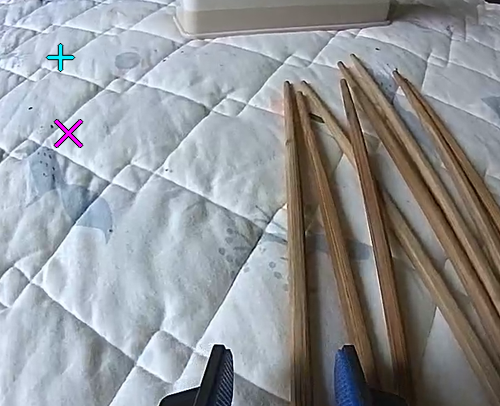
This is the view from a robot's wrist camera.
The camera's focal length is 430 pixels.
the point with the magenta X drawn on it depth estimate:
23 centimeters
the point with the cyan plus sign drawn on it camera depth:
31 centimeters
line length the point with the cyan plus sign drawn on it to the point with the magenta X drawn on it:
11 centimeters
